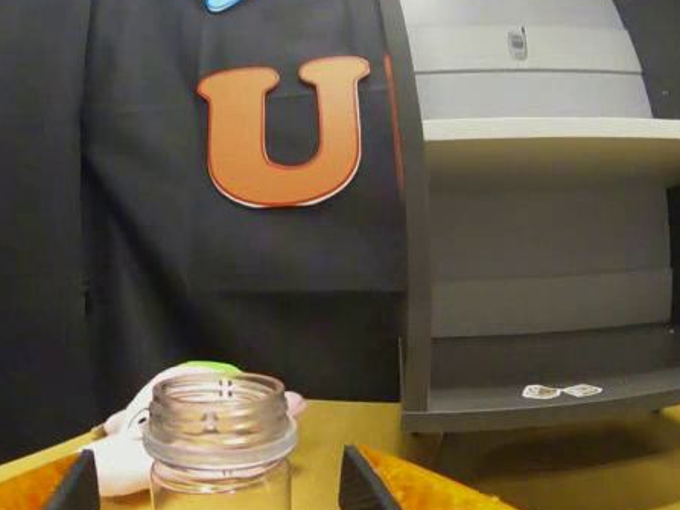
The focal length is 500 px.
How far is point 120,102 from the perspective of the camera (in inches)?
31.19

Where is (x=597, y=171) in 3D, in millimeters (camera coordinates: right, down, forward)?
(245, -83, 406)

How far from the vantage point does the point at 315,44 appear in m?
0.767

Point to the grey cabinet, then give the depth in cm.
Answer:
(571,146), 30.6 cm

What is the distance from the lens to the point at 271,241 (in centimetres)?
76.8

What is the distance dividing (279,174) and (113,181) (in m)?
0.305

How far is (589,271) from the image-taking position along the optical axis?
20.74 inches

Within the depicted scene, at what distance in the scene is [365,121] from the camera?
0.738 meters

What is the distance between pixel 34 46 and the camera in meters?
0.676

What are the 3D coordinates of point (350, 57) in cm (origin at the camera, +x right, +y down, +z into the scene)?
(3.1, -36.7, 74.6)

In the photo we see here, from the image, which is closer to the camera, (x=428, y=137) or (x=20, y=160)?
(x=428, y=137)

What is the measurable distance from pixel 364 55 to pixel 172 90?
1.149 ft

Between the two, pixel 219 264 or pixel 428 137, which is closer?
pixel 428 137

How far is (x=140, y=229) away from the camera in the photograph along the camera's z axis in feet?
2.593

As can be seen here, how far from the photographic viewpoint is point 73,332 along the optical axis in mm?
765

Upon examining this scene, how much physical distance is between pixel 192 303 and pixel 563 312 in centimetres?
57.9

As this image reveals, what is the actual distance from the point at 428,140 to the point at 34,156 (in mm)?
710

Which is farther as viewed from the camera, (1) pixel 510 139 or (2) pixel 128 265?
(2) pixel 128 265
